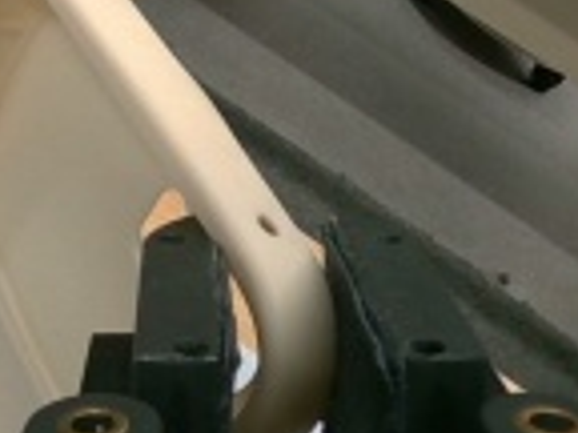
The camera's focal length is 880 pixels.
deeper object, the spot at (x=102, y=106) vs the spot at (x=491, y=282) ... spot at (x=491, y=282)
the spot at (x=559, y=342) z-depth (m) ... 1.5
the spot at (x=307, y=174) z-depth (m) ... 1.5
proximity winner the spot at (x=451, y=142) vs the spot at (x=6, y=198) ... spot at (x=6, y=198)
